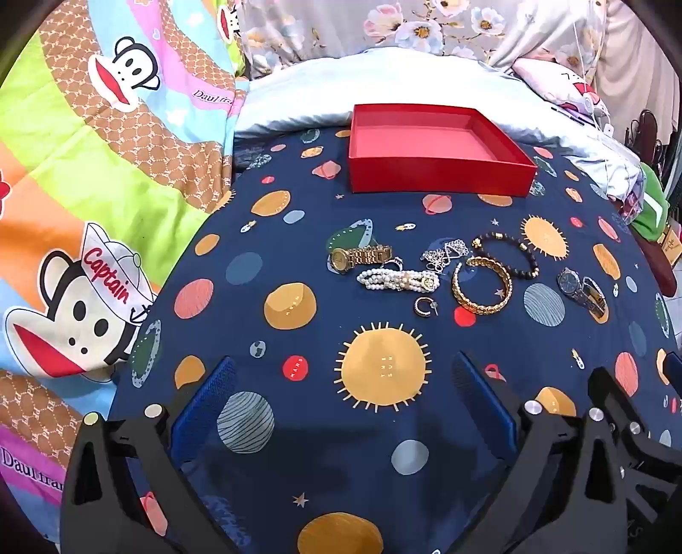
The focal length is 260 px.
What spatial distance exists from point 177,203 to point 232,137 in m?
0.201

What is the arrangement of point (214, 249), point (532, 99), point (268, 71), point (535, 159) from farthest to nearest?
point (268, 71)
point (532, 99)
point (535, 159)
point (214, 249)

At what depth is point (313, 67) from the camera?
2.667ft

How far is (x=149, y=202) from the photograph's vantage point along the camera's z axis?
0.983ft

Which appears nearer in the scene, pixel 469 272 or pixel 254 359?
pixel 254 359

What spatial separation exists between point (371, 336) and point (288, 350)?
0.065 metres

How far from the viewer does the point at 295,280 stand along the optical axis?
0.238 meters

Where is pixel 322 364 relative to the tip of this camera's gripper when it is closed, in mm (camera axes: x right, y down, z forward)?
(-13, 30, 55)

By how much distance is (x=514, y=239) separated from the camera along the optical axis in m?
0.230

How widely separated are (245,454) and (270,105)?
64.2cm

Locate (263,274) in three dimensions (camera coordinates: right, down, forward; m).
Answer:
(-0.075, -0.002, 0.246)

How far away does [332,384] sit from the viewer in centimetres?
17.5

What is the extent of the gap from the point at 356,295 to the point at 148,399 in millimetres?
216

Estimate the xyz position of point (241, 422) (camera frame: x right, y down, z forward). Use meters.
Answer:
(-0.072, 0.105, 0.159)

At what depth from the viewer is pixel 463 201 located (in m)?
0.279

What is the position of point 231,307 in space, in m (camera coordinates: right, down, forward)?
(-0.101, 0.028, 0.226)

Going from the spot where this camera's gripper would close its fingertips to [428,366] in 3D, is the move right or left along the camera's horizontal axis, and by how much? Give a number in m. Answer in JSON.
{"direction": "right", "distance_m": 0.063}

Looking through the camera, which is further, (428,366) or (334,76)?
(334,76)

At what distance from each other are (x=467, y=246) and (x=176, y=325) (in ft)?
0.981

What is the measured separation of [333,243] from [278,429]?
6.98 inches

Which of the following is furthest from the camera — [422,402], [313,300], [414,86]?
[414,86]

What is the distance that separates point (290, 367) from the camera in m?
0.186

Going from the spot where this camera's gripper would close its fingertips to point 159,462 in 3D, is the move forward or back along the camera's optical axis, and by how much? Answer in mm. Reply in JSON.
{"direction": "back", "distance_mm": 89}

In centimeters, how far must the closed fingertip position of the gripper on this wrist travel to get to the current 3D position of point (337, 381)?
6.0

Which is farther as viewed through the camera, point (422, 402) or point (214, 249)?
point (214, 249)

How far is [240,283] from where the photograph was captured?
0.793 feet

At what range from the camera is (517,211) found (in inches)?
10.38
